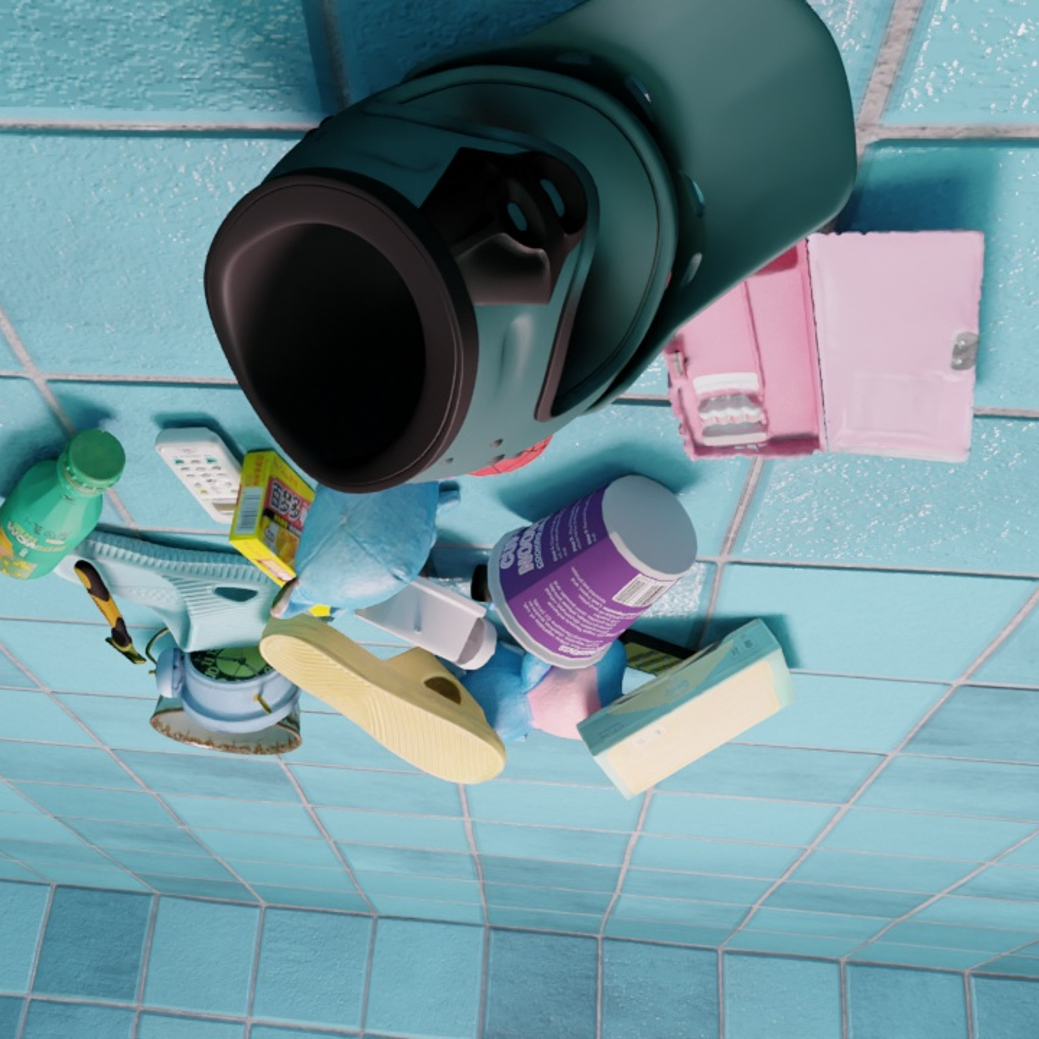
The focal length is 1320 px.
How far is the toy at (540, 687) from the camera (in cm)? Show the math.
Edge pixels: (454, 671), (624, 675)
Physical size across the line of sight ≈ 16.6 cm
Size in pixels = √((624 − 454)² + (675 − 671)²) = 170 px
Depth = focal length × physical size ÷ size in pixels = 1320 × 16.6 ÷ 170 = 128.9 cm
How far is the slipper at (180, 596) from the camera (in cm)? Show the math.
Edge pixels: (90, 533), (262, 634)
Physical size across the line of sight ≈ 18.1 cm
Size in pixels = √((262 − 90)² + (634 − 533)²) = 199 px
Depth = focal length × physical size ÷ size in pixels = 1320 × 18.1 ÷ 199 = 120.1 cm
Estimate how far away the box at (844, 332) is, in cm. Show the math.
Edge pixels: (665, 350), (977, 350)
Physical size across the line of sight ≈ 17.9 cm
Size in pixels = 977 − 665 = 312 px
Depth = focal length × physical size ÷ size in pixels = 1320 × 17.9 ÷ 312 = 75.7 cm
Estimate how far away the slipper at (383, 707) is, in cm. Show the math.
Edge pixels: (273, 619), (496, 776)
Physical size across the line of sight ≈ 25.0 cm
Size in pixels = √((496 − 273)² + (776 − 619)²) = 273 px
Depth = focal length × physical size ÷ size in pixels = 1320 × 25.0 ÷ 273 = 120.9 cm
